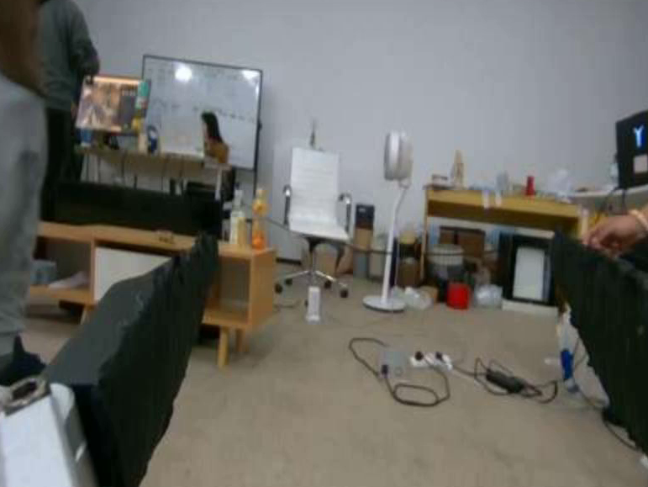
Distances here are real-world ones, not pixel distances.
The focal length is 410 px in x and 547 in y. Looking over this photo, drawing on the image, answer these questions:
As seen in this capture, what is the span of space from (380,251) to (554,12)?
2749 mm

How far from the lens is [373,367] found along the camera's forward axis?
198.2cm

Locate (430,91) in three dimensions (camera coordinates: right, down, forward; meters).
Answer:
(1.224, -1.299, 4.604)

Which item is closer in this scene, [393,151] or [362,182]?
[393,151]

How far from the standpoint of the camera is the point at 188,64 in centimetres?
498.1

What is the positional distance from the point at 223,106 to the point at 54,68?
7.555 ft

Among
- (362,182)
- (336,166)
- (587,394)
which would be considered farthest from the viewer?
(362,182)

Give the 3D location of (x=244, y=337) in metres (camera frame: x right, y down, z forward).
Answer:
(-0.413, 0.376, 2.207)

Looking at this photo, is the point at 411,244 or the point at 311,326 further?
the point at 411,244

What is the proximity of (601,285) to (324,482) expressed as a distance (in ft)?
3.825

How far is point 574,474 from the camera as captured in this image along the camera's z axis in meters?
1.256

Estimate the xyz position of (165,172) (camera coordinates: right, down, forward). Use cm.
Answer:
(-125.7, -42.7, 337.5)

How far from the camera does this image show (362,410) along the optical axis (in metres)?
1.566

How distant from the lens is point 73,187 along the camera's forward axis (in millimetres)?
2251

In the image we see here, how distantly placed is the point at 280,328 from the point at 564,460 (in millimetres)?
1547

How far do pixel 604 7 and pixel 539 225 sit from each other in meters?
2.025

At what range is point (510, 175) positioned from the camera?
4.461m

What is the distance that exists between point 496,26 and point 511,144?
3.244 ft

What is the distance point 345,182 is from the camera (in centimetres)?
484.6

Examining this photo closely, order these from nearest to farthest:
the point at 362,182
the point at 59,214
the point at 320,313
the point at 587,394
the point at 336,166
the point at 587,394
the point at 59,214
the point at 320,313
the point at 336,166
the point at 362,182

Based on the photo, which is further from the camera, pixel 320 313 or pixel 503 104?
pixel 503 104

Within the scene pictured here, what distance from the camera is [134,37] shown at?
5.213m

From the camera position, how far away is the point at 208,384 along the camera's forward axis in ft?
5.432
